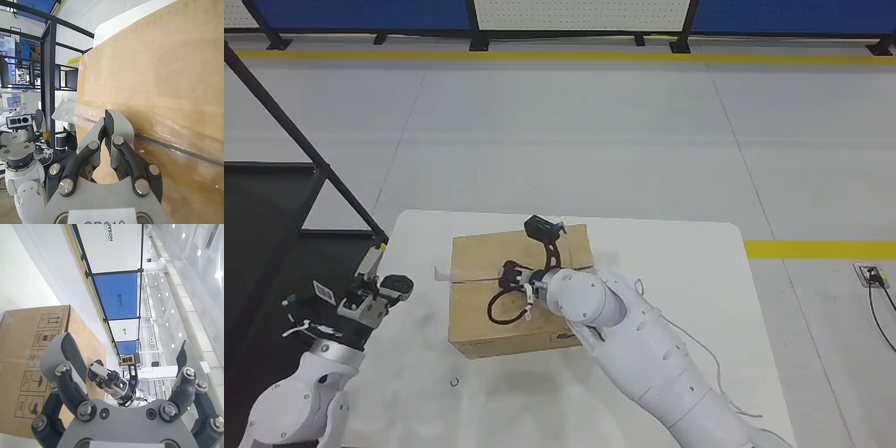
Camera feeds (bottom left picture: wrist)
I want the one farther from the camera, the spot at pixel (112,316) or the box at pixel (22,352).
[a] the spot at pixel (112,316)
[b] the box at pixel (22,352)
[a]
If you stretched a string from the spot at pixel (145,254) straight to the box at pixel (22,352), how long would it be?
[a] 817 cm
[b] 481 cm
[a]
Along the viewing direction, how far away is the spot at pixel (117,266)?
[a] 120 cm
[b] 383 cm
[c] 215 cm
[c]
